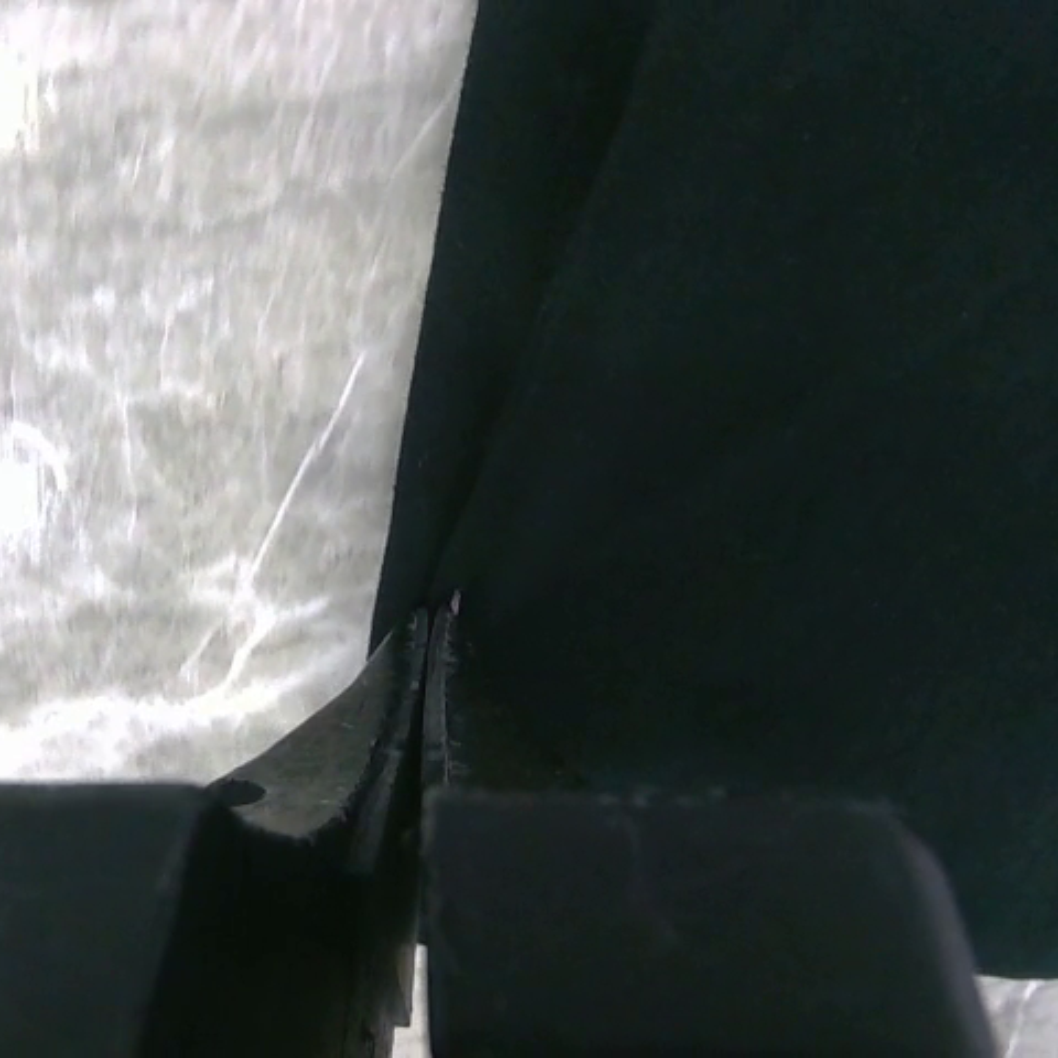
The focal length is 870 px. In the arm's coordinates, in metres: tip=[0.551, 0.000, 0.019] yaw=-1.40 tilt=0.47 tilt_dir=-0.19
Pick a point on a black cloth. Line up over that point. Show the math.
Black cloth: pixel (776, 468)
Where the gripper would land: (432, 632)
Gap right in the image ≈ 0.058 m
Gap up in the image ≈ 0.028 m
Image right, in the arm's axes = (cos(yaw), sin(yaw)) = (cos(-1.40), sin(-1.40)) = (0.170, -0.985)
Image up, in the arm's axes = (-sin(yaw), cos(yaw)) = (0.985, 0.170)
Move = gap right × image right + gap up × image up = 0.058 × (0.170, -0.985) + 0.028 × (0.985, 0.170) = (0.037, -0.052) m
Goal = tip + move = (0.551, 0.000) + (0.037, -0.052) = (0.588, -0.052) m
Length of the move = √(0.037² + (-0.052)²) = 0.064 m
Lined up to begin with (within 0.02 m)? 0.064 ≥ 0.02, so no
